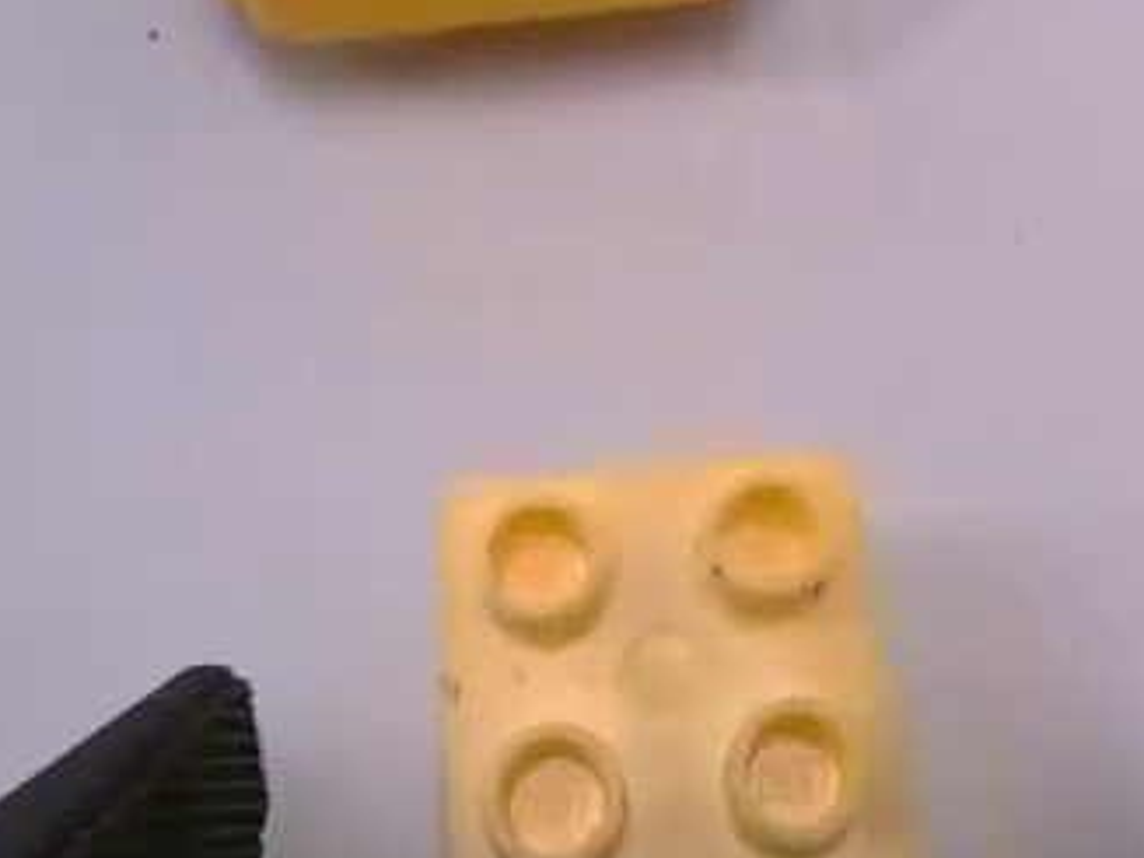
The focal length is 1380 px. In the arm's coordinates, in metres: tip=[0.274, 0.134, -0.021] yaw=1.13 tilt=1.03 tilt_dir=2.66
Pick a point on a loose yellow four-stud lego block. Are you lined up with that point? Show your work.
Loose yellow four-stud lego block: at (676, 782)
Where the gripper would land if lowered straight down: (721, 736)
Error right in the image ≈ -0.003 m
Error up in the image ≈ -0.004 m
Image right, in the arm's axes = (cos(yaw), sin(yaw)) = (cos(1.13), sin(1.13)) = (0.427, 0.904)
Image up, in the arm's axes = (-sin(yaw), cos(yaw)) = (-0.904, 0.427)
Move = error right · image right + error up · image up = -0.003 · (0.427, 0.904) + (-0.004) · (-0.904, 0.427) = (0.002, -0.004) m
New position = tip + move = (0.274, 0.134) + (0.002, -0.004) = (0.276, 0.130) m
Distance to move = √(0.002² + (-0.004)²) = 0.004 m
Lined up (within 0.02 m)? 0.004 < 0.02, so yes
